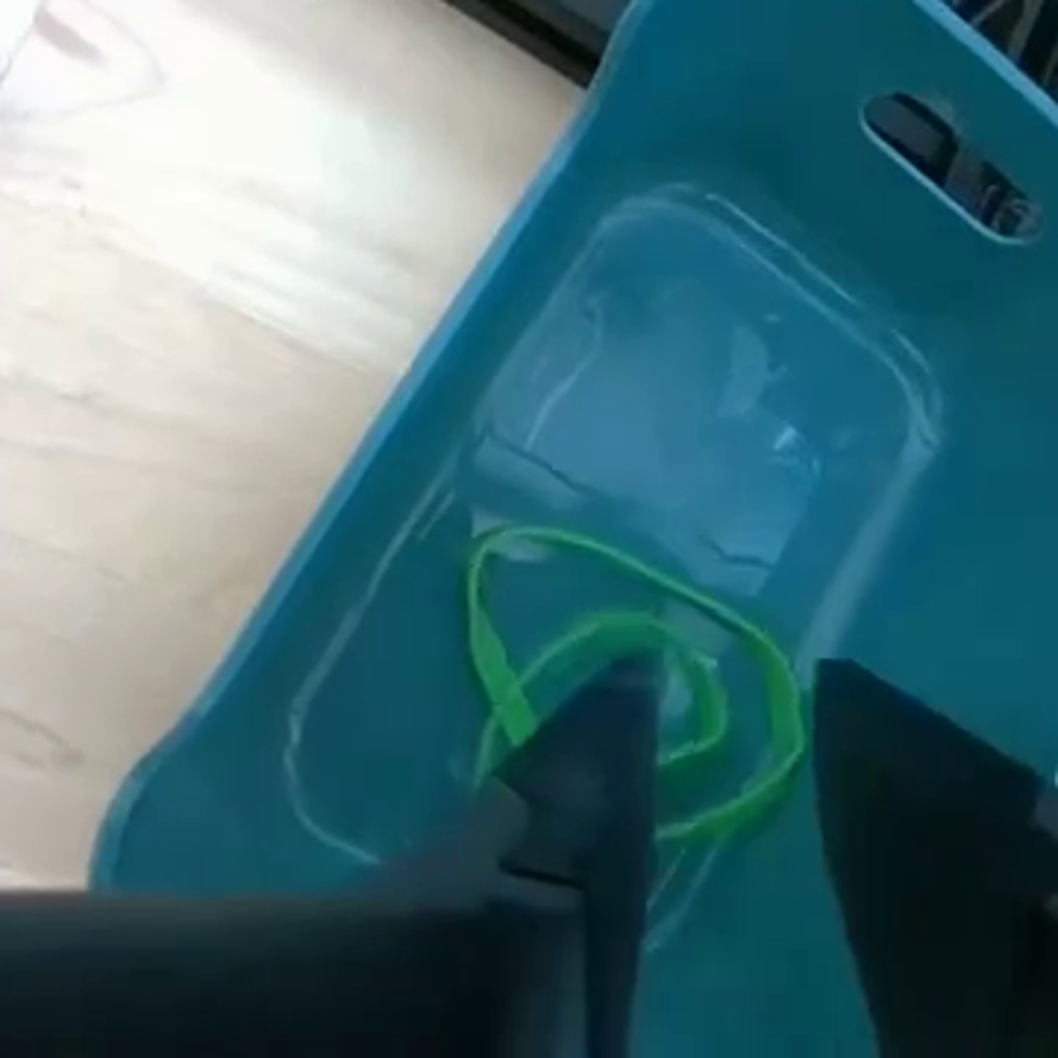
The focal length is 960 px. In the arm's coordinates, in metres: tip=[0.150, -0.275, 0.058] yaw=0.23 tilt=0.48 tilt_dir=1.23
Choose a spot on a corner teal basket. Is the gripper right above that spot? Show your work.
Corner teal basket: pixel (865, 409)
Spot straight below the gripper: (619, 648)
Error right in the picture ≈ 0.048 m
Error up in the picture ≈ 0.045 m
Picture right, in the arm's axes = (cos(yaw), sin(yaw)) = (cos(0.23), sin(0.23)) = (0.974, 0.228)
Picture up, in the arm's axes = (-sin(yaw), cos(yaw)) = (-0.228, 0.974)
Move = error right * picture right + error up * picture up = 0.048 * (0.974, 0.228) + 0.045 * (-0.228, 0.974) = (0.036, 0.055) m
Goal = tip + move = (0.150, -0.275) + (0.036, 0.055) = (0.186, -0.220) m
Distance to move = sqrt(0.036^2 + 0.055^2) = 0.066 m
Lined up (within 0.02 m)? 0.066 >= 0.02, so no
